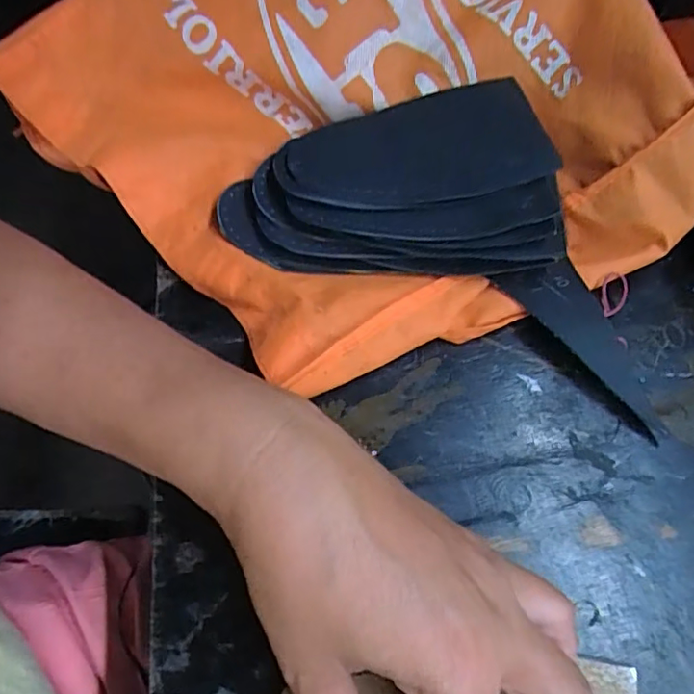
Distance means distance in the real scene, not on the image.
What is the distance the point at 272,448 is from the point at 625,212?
0.240m

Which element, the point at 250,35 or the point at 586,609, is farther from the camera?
the point at 250,35

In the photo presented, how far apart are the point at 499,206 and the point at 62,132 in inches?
10.75

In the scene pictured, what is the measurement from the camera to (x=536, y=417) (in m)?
0.288

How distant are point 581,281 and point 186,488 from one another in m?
0.235

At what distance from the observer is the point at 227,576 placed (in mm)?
252

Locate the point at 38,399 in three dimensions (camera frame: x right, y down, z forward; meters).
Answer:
(-0.112, 0.019, 0.205)

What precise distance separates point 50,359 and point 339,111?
0.233 meters

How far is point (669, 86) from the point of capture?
0.934 ft

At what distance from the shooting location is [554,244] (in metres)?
0.290

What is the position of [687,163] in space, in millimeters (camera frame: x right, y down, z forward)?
(176, -95, 292)

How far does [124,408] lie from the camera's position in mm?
187

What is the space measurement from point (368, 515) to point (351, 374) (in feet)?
0.373

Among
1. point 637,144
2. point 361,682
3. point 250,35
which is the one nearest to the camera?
point 361,682

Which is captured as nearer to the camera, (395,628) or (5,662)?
(395,628)

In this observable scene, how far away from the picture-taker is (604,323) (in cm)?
30.7

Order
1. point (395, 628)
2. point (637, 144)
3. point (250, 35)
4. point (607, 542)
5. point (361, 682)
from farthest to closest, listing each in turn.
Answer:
point (250, 35) → point (637, 144) → point (607, 542) → point (361, 682) → point (395, 628)

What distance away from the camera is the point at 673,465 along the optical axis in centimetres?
27.2

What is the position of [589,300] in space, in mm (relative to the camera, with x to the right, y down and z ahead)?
(133, -25, 310)

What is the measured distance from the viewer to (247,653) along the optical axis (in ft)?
0.771

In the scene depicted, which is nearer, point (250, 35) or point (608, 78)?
point (608, 78)

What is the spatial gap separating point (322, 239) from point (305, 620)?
0.195 m

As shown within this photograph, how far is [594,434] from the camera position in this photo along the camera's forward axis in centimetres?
28.2
